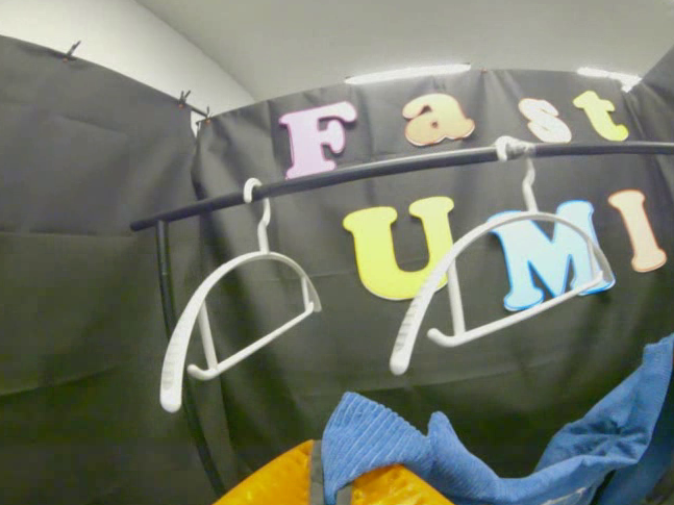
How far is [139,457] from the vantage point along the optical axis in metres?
0.62

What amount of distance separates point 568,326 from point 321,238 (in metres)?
0.79

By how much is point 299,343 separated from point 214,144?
3.070ft

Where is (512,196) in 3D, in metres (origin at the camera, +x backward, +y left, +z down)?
(-0.905, -0.535, -0.199)

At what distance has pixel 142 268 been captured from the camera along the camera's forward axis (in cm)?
87.2

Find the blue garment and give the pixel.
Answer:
(571, 472)

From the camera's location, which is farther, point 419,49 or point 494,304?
point 419,49

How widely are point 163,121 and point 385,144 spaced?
86.5 cm

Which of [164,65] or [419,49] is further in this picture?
[419,49]

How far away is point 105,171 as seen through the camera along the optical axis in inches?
32.03

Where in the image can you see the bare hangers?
(488, 288)

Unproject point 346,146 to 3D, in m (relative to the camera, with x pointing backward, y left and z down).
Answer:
(-1.099, -0.035, -0.418)

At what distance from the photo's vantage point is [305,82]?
8.510 ft

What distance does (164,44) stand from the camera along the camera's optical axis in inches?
58.94

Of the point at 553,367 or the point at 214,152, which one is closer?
the point at 553,367

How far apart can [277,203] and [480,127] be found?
2.499 ft

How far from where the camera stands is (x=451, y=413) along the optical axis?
744mm

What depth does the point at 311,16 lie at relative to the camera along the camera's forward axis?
5.904ft

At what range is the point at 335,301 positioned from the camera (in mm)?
937
